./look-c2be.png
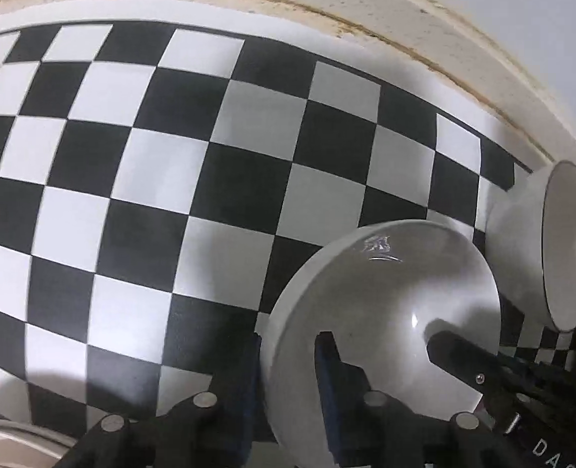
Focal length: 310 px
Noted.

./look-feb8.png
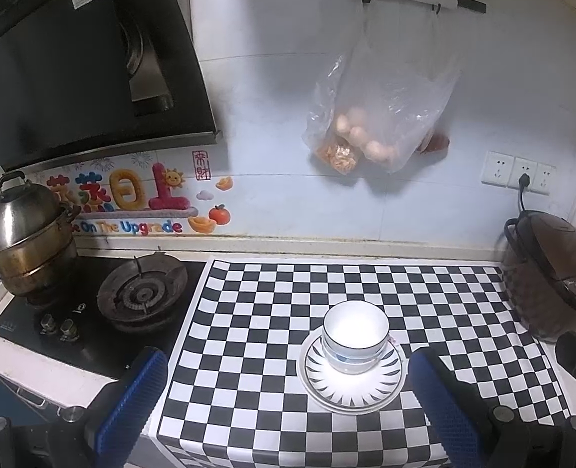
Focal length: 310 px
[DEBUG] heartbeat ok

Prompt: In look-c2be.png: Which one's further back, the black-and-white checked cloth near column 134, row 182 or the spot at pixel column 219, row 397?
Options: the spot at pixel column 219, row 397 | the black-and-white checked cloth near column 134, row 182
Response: the black-and-white checked cloth near column 134, row 182

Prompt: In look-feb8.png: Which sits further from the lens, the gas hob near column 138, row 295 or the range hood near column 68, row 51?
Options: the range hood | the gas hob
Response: the gas hob

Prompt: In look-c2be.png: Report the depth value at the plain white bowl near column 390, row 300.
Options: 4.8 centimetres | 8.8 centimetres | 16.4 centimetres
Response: 16.4 centimetres

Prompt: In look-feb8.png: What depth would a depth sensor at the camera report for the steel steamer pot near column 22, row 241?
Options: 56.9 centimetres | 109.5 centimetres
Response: 56.9 centimetres

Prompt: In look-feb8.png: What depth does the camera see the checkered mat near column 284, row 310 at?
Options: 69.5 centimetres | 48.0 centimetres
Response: 69.5 centimetres

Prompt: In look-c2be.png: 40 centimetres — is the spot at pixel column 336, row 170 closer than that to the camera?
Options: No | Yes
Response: Yes

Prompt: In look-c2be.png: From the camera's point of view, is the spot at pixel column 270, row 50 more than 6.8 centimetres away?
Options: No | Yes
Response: Yes

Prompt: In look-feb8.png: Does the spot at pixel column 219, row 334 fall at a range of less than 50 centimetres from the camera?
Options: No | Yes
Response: No

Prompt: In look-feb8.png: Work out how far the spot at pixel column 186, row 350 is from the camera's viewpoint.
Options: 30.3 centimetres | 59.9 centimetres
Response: 59.9 centimetres

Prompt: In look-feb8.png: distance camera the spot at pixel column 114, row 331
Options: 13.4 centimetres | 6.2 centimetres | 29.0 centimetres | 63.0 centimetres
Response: 63.0 centimetres

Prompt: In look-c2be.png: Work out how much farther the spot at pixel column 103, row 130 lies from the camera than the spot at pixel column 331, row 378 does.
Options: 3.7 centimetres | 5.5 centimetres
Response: 5.5 centimetres

